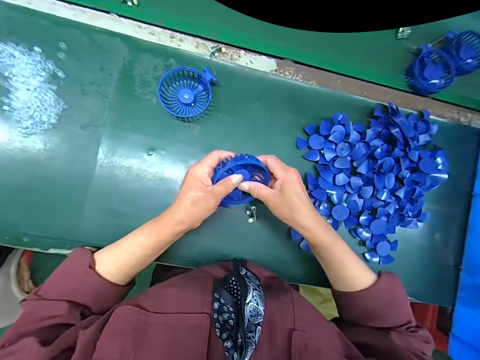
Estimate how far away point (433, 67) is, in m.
0.437
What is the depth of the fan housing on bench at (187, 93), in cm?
38.1
